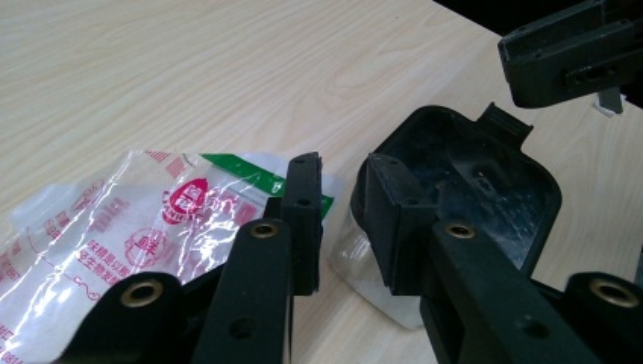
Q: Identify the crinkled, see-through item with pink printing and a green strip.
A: It is a clear plastic packet or wrapper.
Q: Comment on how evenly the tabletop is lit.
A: The tabletop is lit fairly evenly, with only soft shadows and some shiny reflections on the plastic.
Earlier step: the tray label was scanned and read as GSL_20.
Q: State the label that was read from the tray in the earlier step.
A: GSL_20
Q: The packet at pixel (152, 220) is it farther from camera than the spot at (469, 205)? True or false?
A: true
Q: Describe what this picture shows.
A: Black gripper fingers reach over a pale wood-grain table holding a clear printed plastic packet and a black-topped container with a tab, with another black mechanical part at the upper right.
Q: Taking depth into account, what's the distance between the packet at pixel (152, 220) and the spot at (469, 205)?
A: approximately 15.2 cm
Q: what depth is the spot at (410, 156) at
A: approximately 13.8 cm
